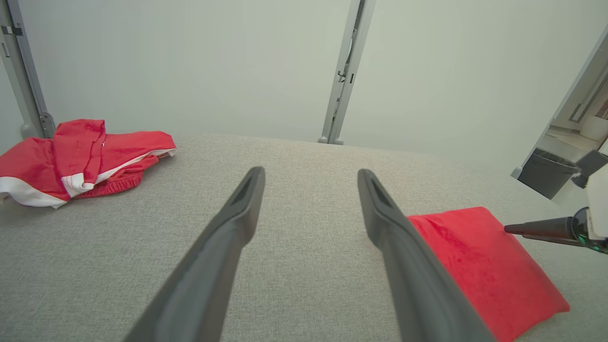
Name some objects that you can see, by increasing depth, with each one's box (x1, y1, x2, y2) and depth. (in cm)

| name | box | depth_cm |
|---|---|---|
| red folded cloth | [408, 207, 570, 342] | 26.2 |
| red and white jacket | [0, 119, 177, 208] | 29.0 |
| dark gray bin | [518, 148, 579, 199] | 116.0 |

